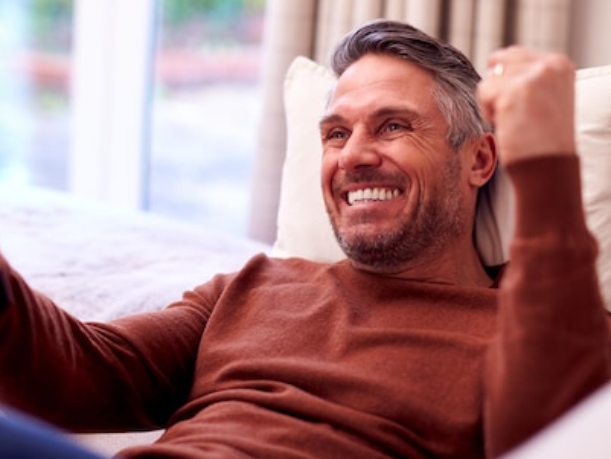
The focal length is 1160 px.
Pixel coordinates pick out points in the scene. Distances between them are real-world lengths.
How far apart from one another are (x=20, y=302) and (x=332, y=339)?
40 cm

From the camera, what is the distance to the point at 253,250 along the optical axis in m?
2.34

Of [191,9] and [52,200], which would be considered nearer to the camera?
[52,200]

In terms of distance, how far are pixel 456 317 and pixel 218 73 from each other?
2.68m

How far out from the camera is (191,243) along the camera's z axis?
2306 millimetres

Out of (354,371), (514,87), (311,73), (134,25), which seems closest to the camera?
(514,87)

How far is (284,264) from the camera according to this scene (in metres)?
1.72

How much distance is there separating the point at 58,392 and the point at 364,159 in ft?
1.75

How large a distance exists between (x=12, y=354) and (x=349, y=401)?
0.41 metres

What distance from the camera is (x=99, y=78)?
12.7ft

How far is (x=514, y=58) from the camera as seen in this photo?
4.08 feet

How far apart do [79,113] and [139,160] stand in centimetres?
26

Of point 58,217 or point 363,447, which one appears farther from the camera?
point 58,217

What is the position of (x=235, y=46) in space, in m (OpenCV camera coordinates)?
(-0.24, -0.64, 4.01)

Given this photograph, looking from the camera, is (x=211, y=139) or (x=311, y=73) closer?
(x=311, y=73)

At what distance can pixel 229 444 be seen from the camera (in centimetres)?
139

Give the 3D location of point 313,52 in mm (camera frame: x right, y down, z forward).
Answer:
(21, -481, 3140)

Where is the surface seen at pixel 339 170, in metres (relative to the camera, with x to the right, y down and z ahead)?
(0.05, -0.09, 1.67)

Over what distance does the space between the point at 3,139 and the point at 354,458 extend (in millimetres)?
3194

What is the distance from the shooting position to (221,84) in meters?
4.07

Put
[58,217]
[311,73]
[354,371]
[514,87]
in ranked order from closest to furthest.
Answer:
[514,87] < [354,371] < [311,73] < [58,217]

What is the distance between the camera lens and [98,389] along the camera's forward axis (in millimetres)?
1494

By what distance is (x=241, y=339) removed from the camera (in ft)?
5.17
